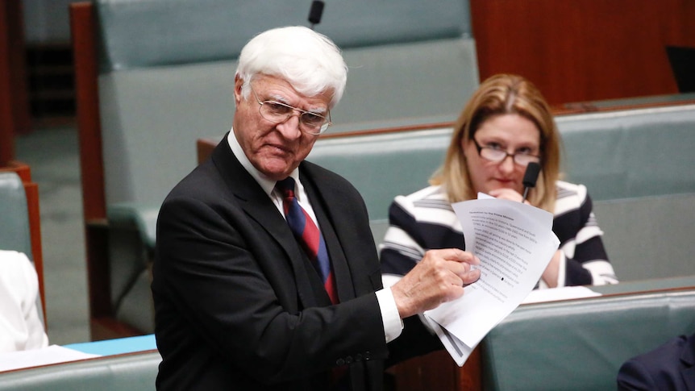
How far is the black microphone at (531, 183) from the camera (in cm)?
1113.5
